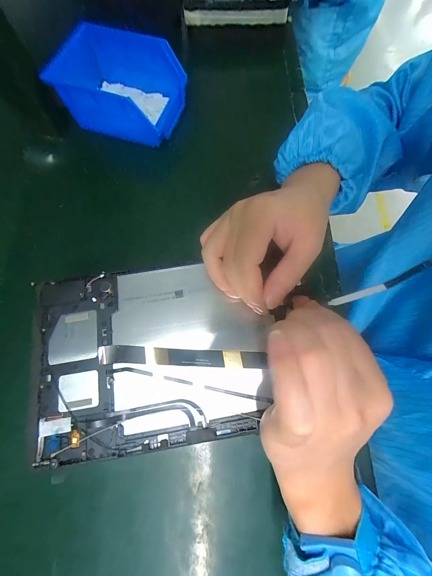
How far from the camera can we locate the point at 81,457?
0.185m

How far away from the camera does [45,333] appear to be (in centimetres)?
21.4

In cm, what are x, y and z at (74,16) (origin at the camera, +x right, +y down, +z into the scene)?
(-21.0, -40.3, 36.4)

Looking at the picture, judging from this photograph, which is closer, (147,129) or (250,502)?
(250,502)

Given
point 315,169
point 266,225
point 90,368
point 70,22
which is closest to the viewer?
point 266,225

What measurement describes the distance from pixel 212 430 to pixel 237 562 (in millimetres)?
125

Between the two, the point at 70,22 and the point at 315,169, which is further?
the point at 70,22

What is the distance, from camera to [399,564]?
14.5 cm

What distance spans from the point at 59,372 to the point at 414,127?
404mm

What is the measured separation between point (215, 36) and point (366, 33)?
0.527 m

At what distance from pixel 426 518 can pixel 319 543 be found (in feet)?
0.458

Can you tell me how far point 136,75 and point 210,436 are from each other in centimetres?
45.2

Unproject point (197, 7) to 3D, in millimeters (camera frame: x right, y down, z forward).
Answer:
(-27, -409, 357)

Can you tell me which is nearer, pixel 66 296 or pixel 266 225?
pixel 266 225

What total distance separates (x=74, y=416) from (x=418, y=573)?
0.244 meters

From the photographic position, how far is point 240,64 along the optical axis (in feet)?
1.377

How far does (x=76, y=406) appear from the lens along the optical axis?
197mm

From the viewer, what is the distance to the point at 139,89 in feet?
1.170

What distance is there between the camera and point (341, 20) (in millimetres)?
595

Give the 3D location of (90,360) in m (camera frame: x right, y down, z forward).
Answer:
(-0.107, 0.061, 0.208)

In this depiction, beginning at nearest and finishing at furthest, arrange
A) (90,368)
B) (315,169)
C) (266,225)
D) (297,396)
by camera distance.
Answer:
(297,396), (266,225), (90,368), (315,169)

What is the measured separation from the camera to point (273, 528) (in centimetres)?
21.6

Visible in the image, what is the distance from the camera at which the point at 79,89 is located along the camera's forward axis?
0.282 meters
